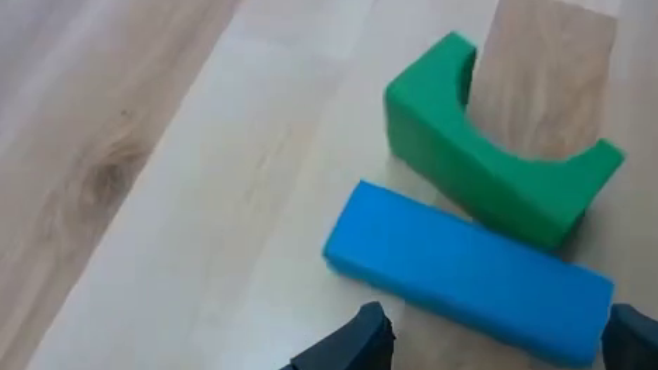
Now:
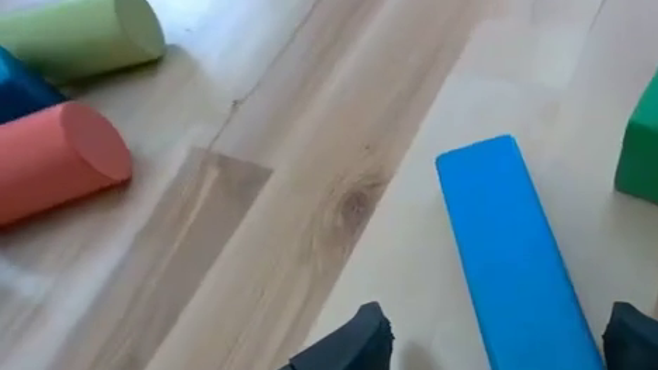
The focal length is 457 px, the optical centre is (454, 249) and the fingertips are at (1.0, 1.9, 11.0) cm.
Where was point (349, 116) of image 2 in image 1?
[100, 74]
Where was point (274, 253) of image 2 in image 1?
[2, 236]
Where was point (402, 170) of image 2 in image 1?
[166, 140]
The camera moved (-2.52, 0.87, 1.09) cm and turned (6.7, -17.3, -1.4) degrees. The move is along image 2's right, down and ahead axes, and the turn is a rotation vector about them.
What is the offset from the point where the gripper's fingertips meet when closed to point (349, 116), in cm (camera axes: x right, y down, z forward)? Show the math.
Match in image 1: (100, 74)
Lens distortion: small
Without the rotation = (100, 74) rotated by (-6.7, 17.3, 1.4) degrees = (294, 149)
Shift in x = 294 − 349 = -55 px
Pixels from centre = 294 − 454 = -160 px
Depth = (focal length × move right − pixels from centre × move ahead) ÷ shift = (457 × (-2.52) − (-160) × 1.09) ÷ (-55) = (-1151.64 − (-174.4)) ÷ (-55) = -977.24 ÷ (-55) = 17.8 cm
Right of the camera = (x − centre x) × depth ÷ focal length = (349 − 454) × 17.8 ÷ 457 = -4.1 cm
Down from the camera = (y − centre y) × depth ÷ focal length = (116 − 249) × 17.8 ÷ 457 = -5.2 cm
From the fingertips = (right, down, depth) − fingertips = (-4.1, -5.2, 17.8) − (1.0, 1.9, 11.0) = (-5.1, -7.1, 6.8) cm
Would the fingertips close on that exact spot? no
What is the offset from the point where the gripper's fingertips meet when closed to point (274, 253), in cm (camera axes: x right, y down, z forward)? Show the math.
Match in image 1: (2, 236)
Lens distortion: small
Without the rotation = (2, 236) rotated by (-6.7, 17.3, 1.4) degrees = (216, 280)
Shift in x = 216 − 274 = -58 px
Pixels from centre = 216 − 454 = -238 px
Depth = (focal length × move right − pixels from centre × move ahead) ÷ shift = (457 × (-2.52) − (-238) × 1.09) ÷ (-58) = (-1151.64 − (-259.42)) ÷ (-58) = -892.22 ÷ (-58) = 15.4 cm
Right of the camera = (x − centre x) × depth ÷ focal length = (274 − 454) × 15.4 ÷ 457 = -6.1 cm
Down from the camera = (y − centre y) × depth ÷ focal length = (253 − 249) × 15.4 ÷ 457 = 0.1 cm
From the fingertips = (right, down, depth) − fingertips = (-6.1, 0.1, 15.4) − (1.0, 1.9, 11.0) = (-7.1, -1.8, 4.4) cm
Would the fingertips close on that exact spot? no
